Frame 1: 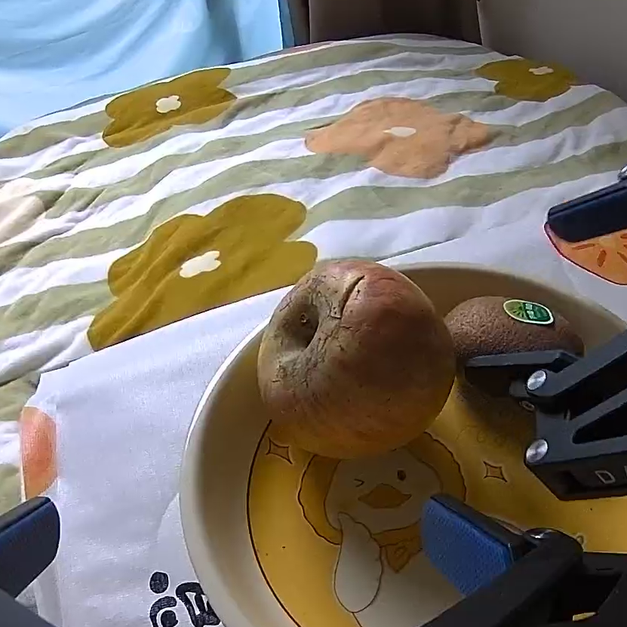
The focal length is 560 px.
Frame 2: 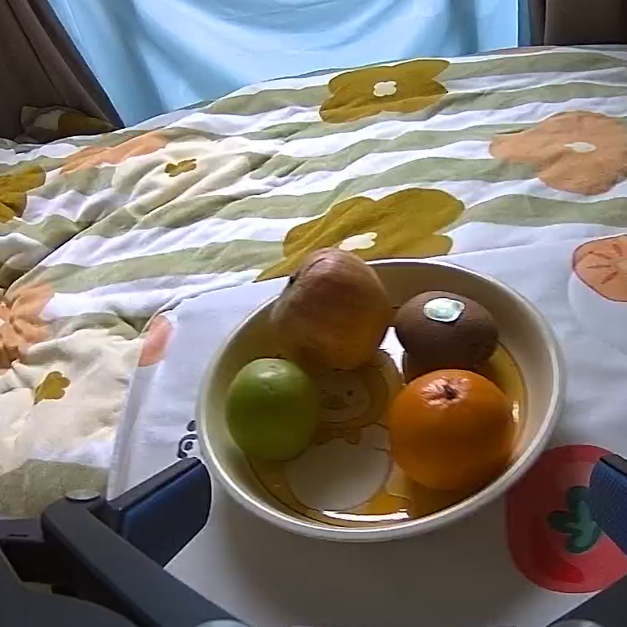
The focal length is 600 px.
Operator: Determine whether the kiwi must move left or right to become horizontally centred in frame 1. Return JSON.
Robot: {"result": "left"}
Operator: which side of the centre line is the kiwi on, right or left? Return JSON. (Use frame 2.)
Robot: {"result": "right"}
